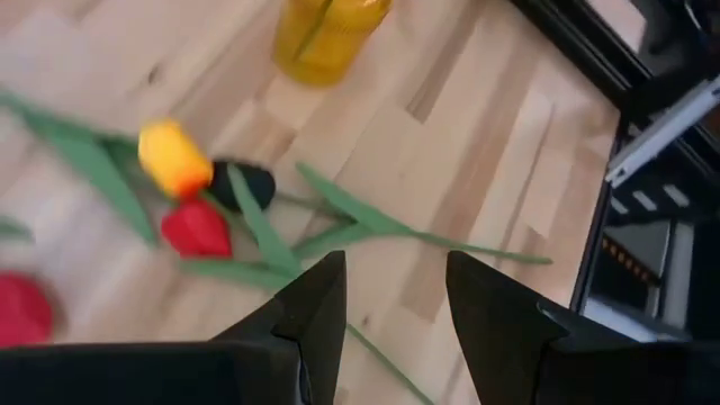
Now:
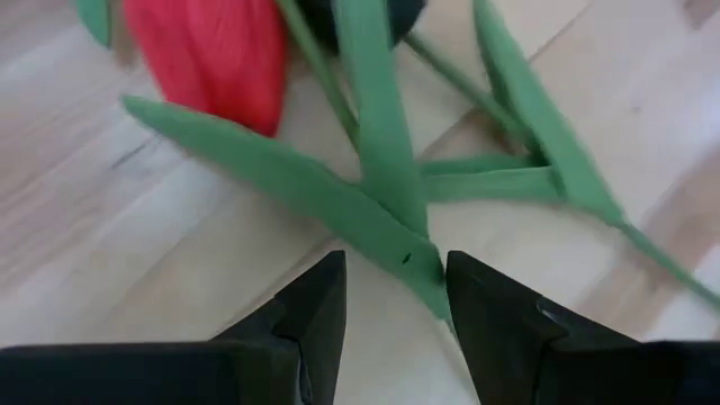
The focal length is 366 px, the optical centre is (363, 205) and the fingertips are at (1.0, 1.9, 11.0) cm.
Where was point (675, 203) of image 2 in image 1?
[444, 211]
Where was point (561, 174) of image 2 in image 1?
[363, 227]
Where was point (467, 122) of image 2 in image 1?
[315, 218]
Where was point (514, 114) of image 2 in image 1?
[333, 207]
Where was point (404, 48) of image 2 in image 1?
[274, 203]
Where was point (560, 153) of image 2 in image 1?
[360, 218]
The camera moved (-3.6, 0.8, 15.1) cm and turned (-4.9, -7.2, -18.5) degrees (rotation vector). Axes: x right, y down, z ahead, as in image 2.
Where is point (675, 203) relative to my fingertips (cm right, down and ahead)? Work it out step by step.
In image 1: (444, 211)
Lens distortion: small
With the camera's turn undone = (444, 211) rotated by (4.9, 7.2, 18.5) degrees = (492, 214)
Shift in x = 492 - 675 = -183 px
Pixels from centre = 492 - 363 = 129 px
Depth = (focal length × move right - pixels from centre × move ahead) / shift = (366 × (-3.6) - 129 × 15.1) / (-183) = (-1317.6 - 1947.9) / (-183) = -3265.5 / (-183) = 17.8 cm
Right of the camera ≈ 15.4 cm
Down from the camera ≈ -0.1 cm
Offset = (right, down, depth) - fingertips = (15.4, -0.1, 17.8) - (1.0, 1.9, 11.0) = (14.4, -2.0, 6.8) cm
Between the fingers? no
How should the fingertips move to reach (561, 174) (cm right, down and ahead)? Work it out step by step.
In image 1: (363, 227)
Lens distortion: small
With the camera's turn undone = (363, 227) rotated by (4.9, 7.2, 18.5) degrees = (406, 202)
Shift in x = 406 - 561 = -155 px
Pixels from centre = 406 - 363 = 43 px
Depth = (focal length × move right - pixels from centre × move ahead) / shift = (366 × (-3.6) - 43 × 15.1) / (-155) = (-1317.6 - 649.3) / (-155) = -1966.9 / (-155) = 12.7 cm
Right of the camera = (x - centre x) × depth / focal length = (561 - 363) × 12.7 / 366 = 6.9 cm
Down from the camera = (y - centre y) × depth / focal length = (174 - 205) × 12.7 / 366 = -1.1 cm
Offset = (right, down, depth) - fingertips = (6.9, -1.1, 12.7) - (1.0, 1.9, 11.0) = (5.9, -3.0, 1.7) cm
Between the fingers? no
